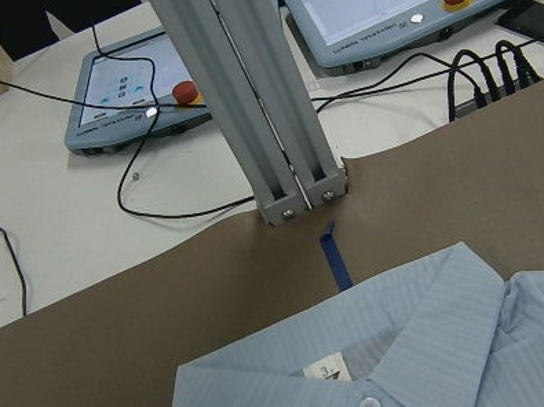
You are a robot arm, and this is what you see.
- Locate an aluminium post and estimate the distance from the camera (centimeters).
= column 229, row 41, 37.4 cm
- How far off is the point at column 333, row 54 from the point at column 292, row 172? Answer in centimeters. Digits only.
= 33.2
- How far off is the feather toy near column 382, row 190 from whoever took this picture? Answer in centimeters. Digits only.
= Feather toy not visible.
